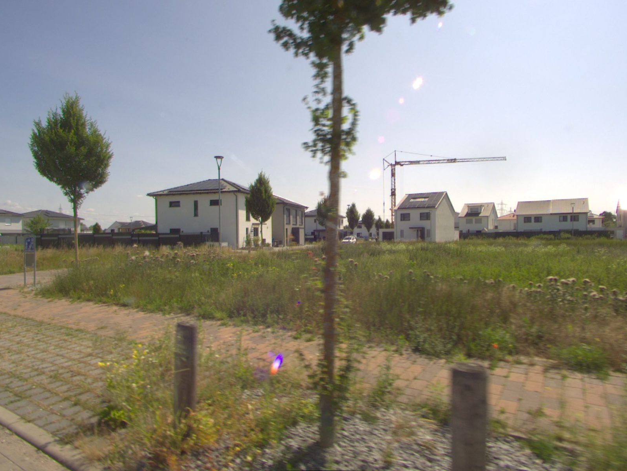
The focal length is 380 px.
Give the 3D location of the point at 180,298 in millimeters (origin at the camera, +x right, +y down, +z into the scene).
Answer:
(-2574, 1178, 7498)

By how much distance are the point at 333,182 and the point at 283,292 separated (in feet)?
14.3

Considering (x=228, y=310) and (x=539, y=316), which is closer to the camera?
(x=539, y=316)

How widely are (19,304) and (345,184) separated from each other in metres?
9.53

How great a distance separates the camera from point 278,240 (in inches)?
2212

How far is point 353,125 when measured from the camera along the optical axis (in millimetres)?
2580

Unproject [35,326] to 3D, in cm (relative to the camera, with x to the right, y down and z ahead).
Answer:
(-474, 149, 667)

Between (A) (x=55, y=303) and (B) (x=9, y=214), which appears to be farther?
(B) (x=9, y=214)

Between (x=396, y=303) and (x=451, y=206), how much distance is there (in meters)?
73.8

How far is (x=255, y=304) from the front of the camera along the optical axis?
270 inches

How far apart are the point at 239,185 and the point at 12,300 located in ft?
121

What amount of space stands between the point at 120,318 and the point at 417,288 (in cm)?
529

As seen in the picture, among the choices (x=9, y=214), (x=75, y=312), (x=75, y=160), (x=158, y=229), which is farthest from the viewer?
(x=9, y=214)

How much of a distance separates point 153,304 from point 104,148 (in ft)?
26.6

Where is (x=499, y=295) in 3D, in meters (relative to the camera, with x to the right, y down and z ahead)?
(2.58, 0.80, 5.25)

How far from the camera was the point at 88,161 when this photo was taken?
13.1 m

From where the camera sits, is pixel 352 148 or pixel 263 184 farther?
pixel 263 184

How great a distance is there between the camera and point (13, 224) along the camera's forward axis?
252 feet

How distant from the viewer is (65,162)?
12.7m

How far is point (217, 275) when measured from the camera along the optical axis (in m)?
8.73

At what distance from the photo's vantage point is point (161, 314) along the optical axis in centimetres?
738

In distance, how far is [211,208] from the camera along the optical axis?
43.0 metres

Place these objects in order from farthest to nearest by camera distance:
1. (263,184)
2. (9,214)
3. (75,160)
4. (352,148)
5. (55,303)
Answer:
1. (9,214)
2. (263,184)
3. (75,160)
4. (55,303)
5. (352,148)
